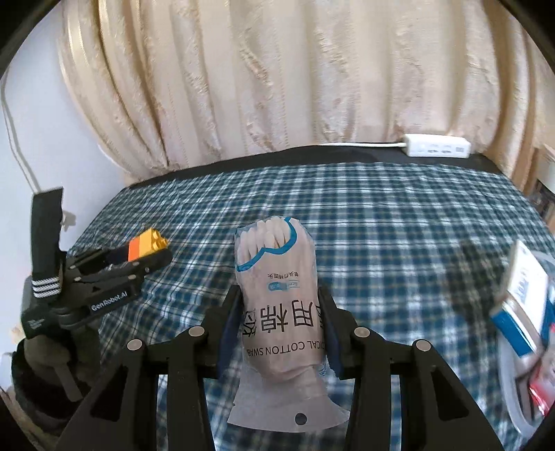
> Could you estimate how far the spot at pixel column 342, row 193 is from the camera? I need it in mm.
320
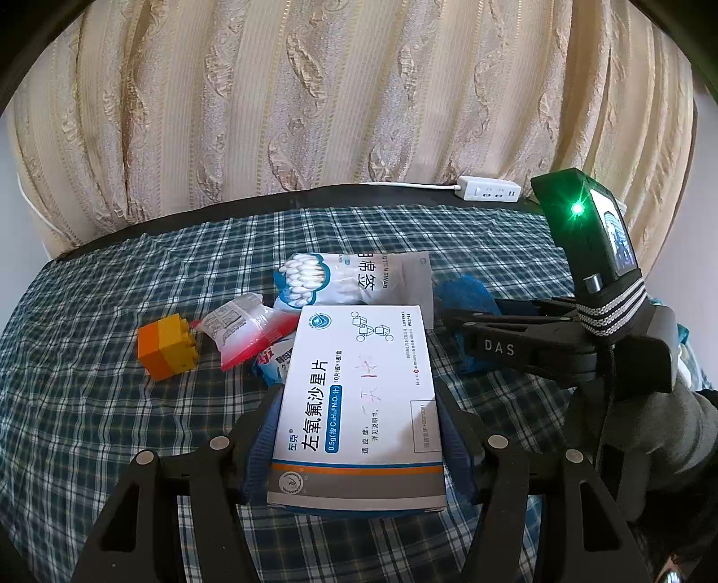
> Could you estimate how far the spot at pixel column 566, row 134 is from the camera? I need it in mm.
420
